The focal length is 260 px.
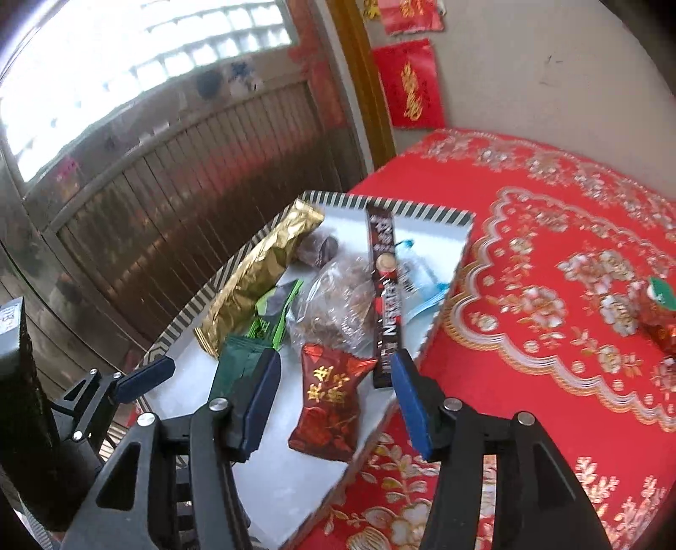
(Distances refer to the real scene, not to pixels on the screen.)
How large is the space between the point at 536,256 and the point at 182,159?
536 mm

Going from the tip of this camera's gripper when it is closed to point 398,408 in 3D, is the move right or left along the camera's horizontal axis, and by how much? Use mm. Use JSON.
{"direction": "right", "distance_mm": 43}

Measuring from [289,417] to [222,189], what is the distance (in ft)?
1.411

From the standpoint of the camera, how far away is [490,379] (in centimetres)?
15.6

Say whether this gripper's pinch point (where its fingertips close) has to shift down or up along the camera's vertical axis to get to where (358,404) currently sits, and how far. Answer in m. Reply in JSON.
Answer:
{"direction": "down", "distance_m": 0.041}

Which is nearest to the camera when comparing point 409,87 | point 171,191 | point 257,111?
point 171,191

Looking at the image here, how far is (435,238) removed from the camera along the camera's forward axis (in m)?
0.262

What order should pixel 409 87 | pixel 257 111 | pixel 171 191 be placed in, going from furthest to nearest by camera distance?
pixel 409 87 > pixel 257 111 > pixel 171 191

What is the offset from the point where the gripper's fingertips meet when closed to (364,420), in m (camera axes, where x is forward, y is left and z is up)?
(0.031, -0.019, -0.056)

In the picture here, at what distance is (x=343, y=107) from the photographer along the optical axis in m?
0.580

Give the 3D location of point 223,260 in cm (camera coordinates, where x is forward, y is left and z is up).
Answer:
(49.7, 22.9, 5.1)

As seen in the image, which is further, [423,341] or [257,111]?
[257,111]

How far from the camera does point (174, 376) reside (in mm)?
232

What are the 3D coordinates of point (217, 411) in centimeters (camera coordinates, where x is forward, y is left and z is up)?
(7.1, 3.8, -4.0)

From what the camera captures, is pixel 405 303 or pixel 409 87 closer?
pixel 405 303

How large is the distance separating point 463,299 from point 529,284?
0.238 ft

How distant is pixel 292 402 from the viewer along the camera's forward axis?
18.6cm

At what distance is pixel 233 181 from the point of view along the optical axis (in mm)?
456

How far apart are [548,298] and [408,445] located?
0.177 m

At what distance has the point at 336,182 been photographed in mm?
664

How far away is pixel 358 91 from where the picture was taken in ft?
1.796

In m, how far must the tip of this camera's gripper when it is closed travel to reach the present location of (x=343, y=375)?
0.037

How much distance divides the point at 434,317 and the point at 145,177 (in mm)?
460

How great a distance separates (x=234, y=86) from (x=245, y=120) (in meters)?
0.080

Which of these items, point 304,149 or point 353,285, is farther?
point 304,149

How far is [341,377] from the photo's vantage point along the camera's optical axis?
0.520 feet

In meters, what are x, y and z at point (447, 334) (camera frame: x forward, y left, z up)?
(0.192, -0.089, -0.039)
